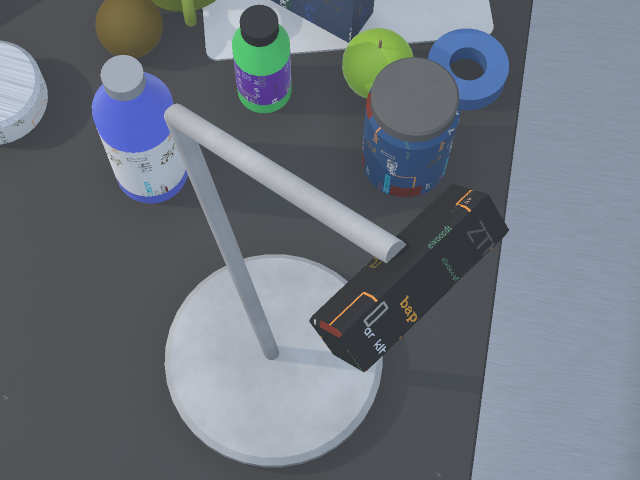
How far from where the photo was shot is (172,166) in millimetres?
912

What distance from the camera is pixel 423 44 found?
1010 millimetres

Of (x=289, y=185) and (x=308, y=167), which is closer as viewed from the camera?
(x=289, y=185)

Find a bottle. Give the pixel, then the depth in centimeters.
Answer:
(262, 60), 90.8 centimeters

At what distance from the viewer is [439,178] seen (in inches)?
37.25

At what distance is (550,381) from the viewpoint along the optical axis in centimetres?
158.7

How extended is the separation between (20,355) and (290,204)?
9.75 inches

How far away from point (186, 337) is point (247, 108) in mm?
213

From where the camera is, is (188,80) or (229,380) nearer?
(229,380)

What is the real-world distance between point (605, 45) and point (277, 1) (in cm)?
90.4

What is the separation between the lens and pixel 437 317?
0.92 metres

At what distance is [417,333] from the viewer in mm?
916

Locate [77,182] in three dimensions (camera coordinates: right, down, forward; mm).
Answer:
(-202, -48, 961)

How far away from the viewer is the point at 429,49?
39.68 inches

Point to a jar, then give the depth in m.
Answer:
[409,126], 0.850 m

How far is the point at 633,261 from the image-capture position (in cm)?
165.1

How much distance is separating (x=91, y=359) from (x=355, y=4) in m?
0.36

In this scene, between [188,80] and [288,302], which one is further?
[188,80]

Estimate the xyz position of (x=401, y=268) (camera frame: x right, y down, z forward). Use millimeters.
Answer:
(34, 12, 478)
